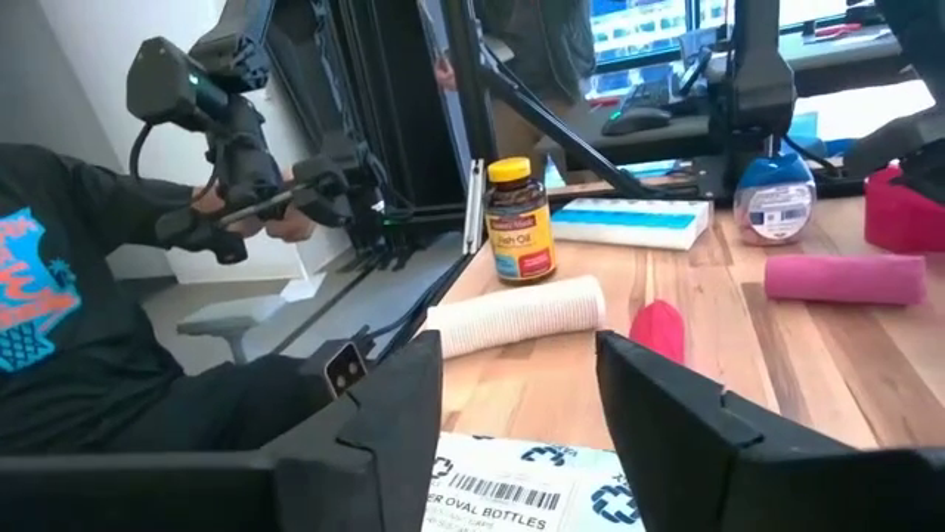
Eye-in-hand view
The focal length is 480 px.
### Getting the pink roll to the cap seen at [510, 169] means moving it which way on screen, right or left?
left

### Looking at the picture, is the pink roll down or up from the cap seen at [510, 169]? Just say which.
down

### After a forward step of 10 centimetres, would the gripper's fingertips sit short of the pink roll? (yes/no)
yes

